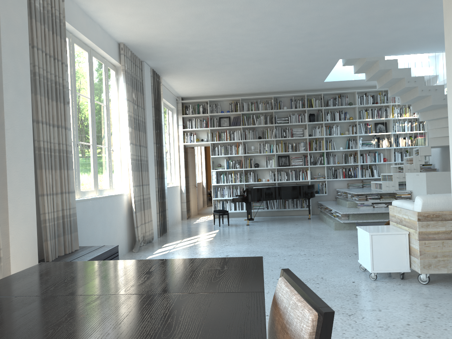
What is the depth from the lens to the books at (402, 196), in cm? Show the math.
Opposite edges: (395, 196), (411, 196)
Actual span across the line of sight: about 31.8 cm
Apparent span = 411 - 395 = 16 px
Focal length: about 390 px
Distance from the camera = focal length * actual span / apparent span = 390 * 31.8 / 16 = 775.1 cm
